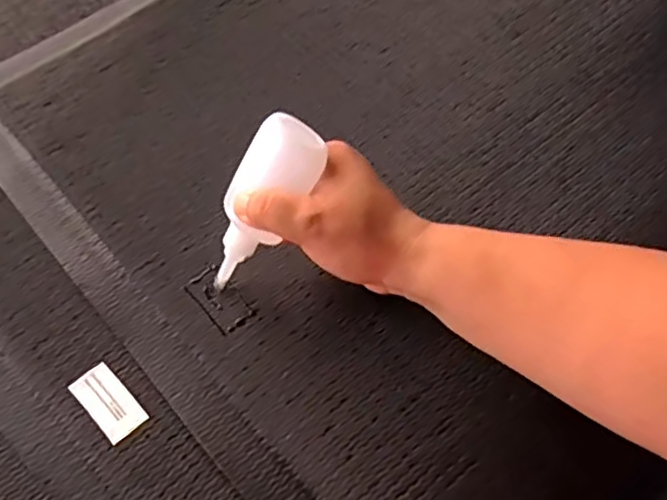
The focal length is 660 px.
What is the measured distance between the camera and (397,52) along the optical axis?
0.563 metres

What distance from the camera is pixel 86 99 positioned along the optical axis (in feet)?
1.691

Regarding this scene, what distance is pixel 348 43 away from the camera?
56.6cm

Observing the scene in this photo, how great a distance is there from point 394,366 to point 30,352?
23.4cm

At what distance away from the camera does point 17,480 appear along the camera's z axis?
391 mm

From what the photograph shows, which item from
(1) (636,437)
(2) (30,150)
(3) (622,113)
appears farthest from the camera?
(3) (622,113)

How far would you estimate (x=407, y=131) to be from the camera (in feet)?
1.705

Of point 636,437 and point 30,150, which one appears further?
point 30,150

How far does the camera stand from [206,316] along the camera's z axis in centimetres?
43.3

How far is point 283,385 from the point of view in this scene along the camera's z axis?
41.0 cm

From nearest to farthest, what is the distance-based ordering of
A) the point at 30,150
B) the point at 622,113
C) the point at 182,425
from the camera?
1. the point at 182,425
2. the point at 30,150
3. the point at 622,113

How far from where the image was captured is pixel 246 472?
15.18 inches

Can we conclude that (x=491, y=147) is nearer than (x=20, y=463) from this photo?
No

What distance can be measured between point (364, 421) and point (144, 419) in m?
0.135

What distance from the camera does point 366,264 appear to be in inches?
14.92

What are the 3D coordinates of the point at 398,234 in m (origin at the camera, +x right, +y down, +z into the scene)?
(0.037, -0.009, 0.380)

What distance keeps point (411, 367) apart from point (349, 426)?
0.055 meters

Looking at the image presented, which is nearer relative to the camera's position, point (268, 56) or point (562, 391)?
point (562, 391)

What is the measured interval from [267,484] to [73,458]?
0.393 ft

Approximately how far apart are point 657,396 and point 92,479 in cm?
32.1

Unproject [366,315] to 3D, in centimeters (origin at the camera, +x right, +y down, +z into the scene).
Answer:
(2.2, 4.4, 44.1)

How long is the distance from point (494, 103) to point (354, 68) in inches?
4.67

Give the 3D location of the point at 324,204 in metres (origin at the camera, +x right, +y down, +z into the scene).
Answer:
(-0.005, -0.026, 0.375)
